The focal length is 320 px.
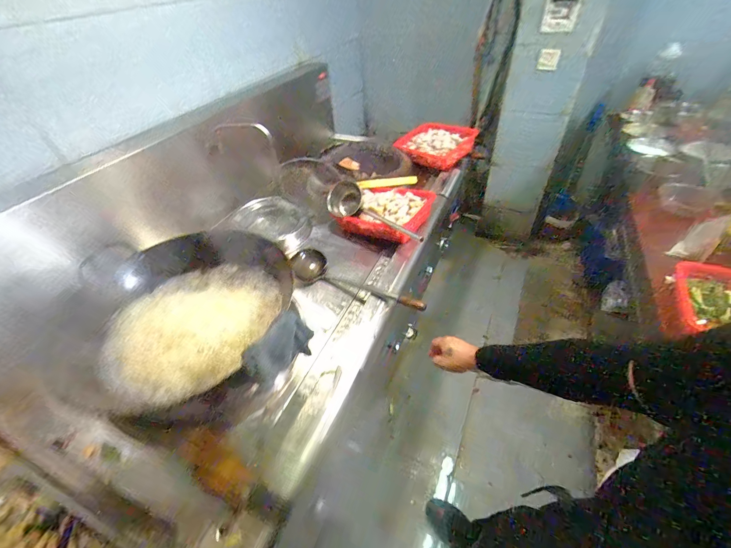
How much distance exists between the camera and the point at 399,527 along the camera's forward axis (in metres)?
1.260

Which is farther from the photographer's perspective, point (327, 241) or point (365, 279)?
point (327, 241)

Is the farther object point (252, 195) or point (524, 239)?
point (524, 239)

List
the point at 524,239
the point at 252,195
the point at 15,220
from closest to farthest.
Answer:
the point at 15,220 < the point at 252,195 < the point at 524,239

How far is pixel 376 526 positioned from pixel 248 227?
1298 mm

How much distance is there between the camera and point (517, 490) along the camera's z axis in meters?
1.279

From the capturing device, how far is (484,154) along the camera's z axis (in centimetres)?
161.2

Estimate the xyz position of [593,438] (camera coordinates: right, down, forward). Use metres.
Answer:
(0.881, 0.637, 1.232)

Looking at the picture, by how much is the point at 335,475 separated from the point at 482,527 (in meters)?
0.797

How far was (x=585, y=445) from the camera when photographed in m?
1.266

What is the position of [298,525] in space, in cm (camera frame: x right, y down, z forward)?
(-25.0, 94.1, 119.4)

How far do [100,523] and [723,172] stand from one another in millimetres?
2168

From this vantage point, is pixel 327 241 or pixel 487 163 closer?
pixel 327 241

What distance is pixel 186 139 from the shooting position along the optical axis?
112.2 cm

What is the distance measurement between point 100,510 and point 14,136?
971mm

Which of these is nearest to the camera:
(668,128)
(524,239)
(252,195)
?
(252,195)

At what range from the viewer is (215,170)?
1.206 m

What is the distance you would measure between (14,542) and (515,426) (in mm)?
1514

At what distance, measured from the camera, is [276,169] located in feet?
4.080

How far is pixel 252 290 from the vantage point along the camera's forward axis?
878 millimetres

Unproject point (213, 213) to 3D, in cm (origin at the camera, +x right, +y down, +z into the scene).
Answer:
(-60.2, -24.0, 126.4)

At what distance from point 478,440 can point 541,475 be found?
257mm

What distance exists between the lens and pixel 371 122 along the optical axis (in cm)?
230.7
